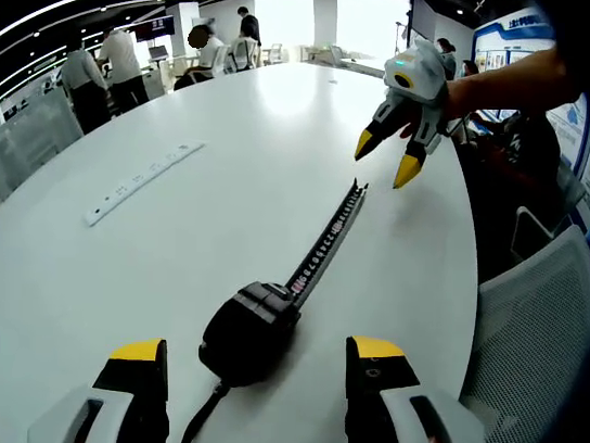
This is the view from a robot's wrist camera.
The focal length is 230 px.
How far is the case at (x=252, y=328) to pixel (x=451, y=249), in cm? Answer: Somewhere around 31.1 cm.
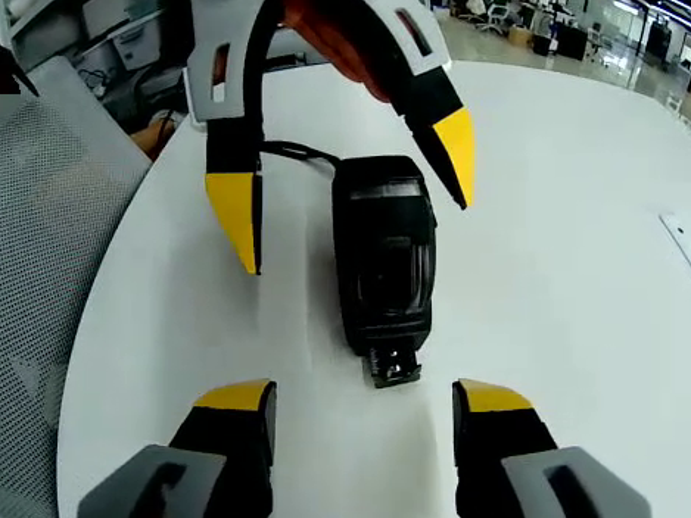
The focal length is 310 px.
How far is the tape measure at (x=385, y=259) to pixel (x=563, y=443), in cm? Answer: Somewhere around 14.5 cm.
